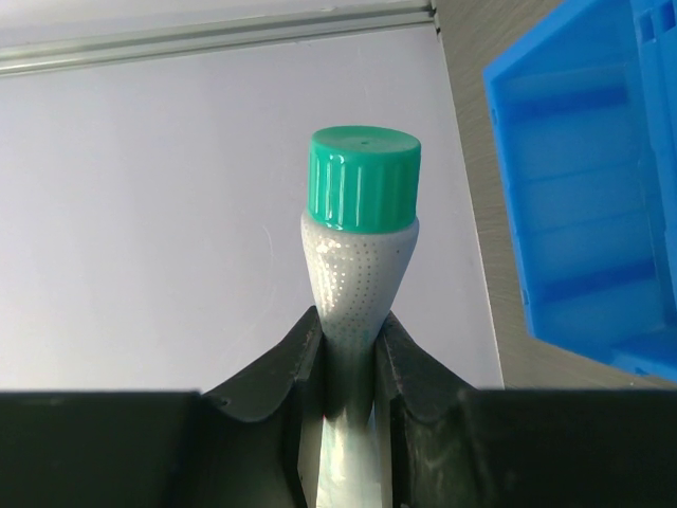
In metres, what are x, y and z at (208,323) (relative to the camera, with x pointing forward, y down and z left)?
(0.697, 0.105, 0.194)

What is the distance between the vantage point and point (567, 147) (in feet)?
1.089

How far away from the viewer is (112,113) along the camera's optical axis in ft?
2.219

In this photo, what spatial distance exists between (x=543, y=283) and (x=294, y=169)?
457 millimetres

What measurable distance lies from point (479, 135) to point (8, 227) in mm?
671

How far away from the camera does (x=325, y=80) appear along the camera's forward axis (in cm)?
70.7

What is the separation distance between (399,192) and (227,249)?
2.038ft

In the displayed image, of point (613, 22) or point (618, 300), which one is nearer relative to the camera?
point (613, 22)

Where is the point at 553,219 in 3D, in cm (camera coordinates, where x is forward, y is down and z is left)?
(33.2, -2.5, -16.0)

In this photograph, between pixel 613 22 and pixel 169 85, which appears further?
pixel 169 85

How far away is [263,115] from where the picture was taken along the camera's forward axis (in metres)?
0.698

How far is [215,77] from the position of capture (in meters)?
0.689

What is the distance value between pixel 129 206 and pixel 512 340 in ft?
1.896

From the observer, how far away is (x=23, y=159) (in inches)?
26.27

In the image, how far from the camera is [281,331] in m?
0.702

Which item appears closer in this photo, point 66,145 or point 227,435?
point 227,435

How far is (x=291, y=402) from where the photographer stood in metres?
0.071

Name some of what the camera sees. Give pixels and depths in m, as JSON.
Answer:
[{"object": "cap", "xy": [364, 178], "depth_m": 0.098}]
